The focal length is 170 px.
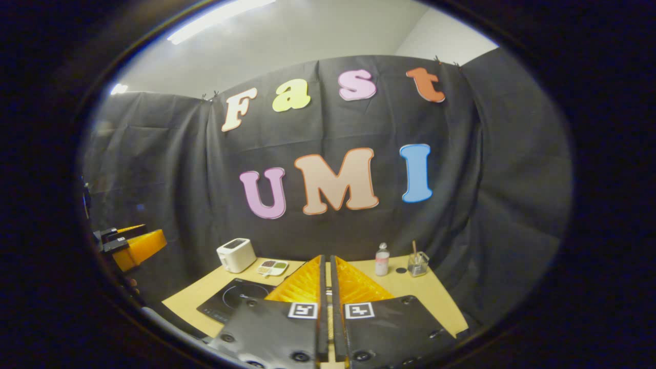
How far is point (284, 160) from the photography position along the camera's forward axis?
2.603 feet

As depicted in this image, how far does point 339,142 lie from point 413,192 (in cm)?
43.8

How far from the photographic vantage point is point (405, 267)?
67.3 cm

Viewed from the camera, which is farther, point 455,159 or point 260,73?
point 260,73

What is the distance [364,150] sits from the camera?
0.716m

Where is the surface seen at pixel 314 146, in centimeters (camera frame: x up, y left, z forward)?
(22.9, 6.8, 76.1)

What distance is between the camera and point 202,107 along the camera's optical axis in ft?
2.730

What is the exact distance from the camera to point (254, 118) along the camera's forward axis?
80.7 centimetres

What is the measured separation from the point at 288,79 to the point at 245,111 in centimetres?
34.4

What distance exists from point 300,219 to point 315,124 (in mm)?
547

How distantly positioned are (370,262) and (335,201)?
16.82 inches

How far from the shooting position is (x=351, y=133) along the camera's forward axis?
2.372ft

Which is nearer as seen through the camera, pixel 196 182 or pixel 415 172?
pixel 415 172

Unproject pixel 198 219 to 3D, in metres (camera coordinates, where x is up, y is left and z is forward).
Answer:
(-0.210, 0.802, 0.766)

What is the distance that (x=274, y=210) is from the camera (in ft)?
2.727

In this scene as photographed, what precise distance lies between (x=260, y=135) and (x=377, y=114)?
0.625 m

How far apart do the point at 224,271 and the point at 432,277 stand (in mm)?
1085

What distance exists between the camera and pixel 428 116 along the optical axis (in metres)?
0.640

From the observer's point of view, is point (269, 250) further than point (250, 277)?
Yes

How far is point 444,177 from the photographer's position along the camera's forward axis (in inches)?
25.73

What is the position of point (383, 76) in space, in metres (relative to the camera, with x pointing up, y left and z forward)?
(0.703, -0.302, 0.669)
